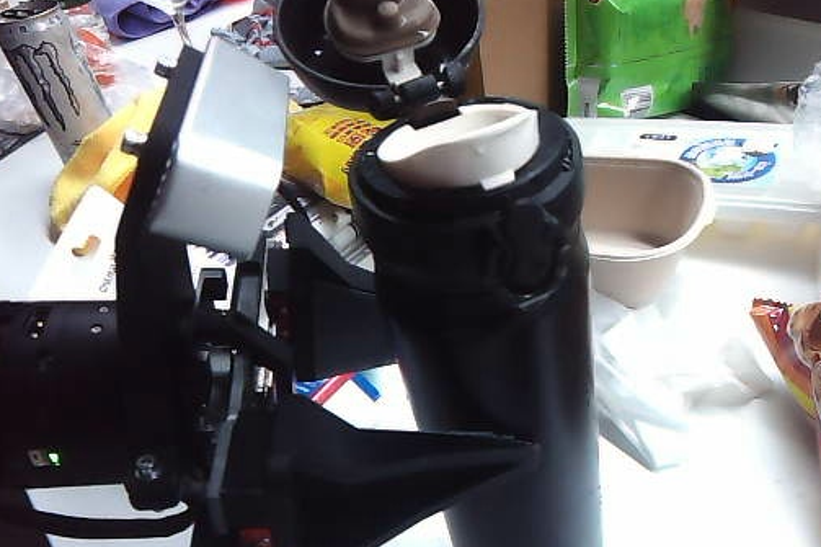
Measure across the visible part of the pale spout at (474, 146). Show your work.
Actual size ~ 4.1 cm
Edge pixels: (379, 146), (537, 146)
Apparent size = 537 - 379 = 158 px
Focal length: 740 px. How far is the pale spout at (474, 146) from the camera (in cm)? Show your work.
Depth = focal length * actual size / apparent size = 740 * 4.1 / 158 = 19.2 cm
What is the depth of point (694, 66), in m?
0.63
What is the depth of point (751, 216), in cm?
47.1
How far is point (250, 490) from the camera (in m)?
0.18
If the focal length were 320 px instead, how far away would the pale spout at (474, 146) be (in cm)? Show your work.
Depth = focal length * actual size / apparent size = 320 * 4.1 / 158 = 8.3 cm
